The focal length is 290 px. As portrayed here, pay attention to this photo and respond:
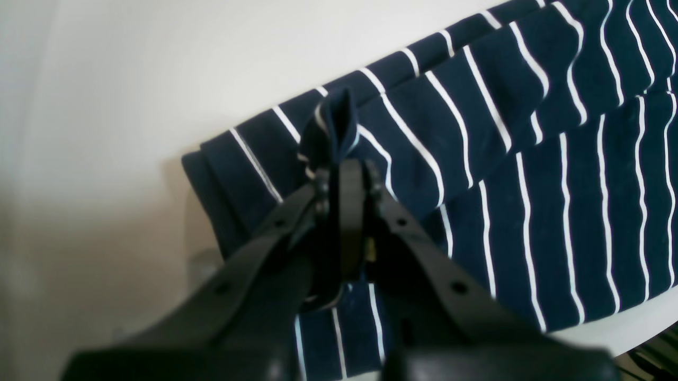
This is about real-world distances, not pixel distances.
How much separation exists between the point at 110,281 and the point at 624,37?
0.350 metres

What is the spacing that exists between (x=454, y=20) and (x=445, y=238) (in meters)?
0.127

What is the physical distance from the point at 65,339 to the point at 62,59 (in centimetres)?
17.4

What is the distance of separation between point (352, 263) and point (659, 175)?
23.5 centimetres

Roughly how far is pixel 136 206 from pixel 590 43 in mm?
289

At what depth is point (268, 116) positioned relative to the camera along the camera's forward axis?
0.163 m

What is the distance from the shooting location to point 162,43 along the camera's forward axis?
0.528ft

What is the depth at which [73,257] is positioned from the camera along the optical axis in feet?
0.576

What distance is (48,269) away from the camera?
0.176 meters

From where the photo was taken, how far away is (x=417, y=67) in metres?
0.167

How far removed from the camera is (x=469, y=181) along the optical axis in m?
0.168

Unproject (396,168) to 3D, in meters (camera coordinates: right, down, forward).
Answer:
(0.027, -0.014, 0.152)

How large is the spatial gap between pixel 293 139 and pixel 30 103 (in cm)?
15.9

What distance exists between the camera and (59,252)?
175mm

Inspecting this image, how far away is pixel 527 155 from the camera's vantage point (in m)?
0.179

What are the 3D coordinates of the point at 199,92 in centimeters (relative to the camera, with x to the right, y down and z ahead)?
(-8.3, -5.7, 16.3)

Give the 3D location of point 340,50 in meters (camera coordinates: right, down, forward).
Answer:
(-0.002, -0.081, 0.163)

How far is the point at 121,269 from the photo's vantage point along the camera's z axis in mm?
176
